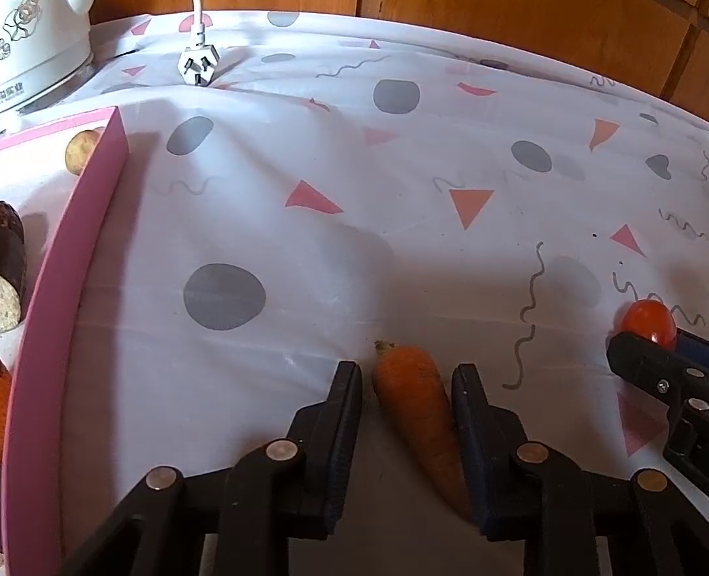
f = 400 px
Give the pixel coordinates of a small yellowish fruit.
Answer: (x=80, y=150)
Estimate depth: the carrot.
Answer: In camera coordinates, the carrot has a depth of 4 in.
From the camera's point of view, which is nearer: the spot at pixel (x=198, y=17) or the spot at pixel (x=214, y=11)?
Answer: The spot at pixel (x=198, y=17) and the spot at pixel (x=214, y=11) differ in depth, and the closer of them is the spot at pixel (x=198, y=17).
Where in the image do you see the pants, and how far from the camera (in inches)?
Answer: I can't spot any pants.
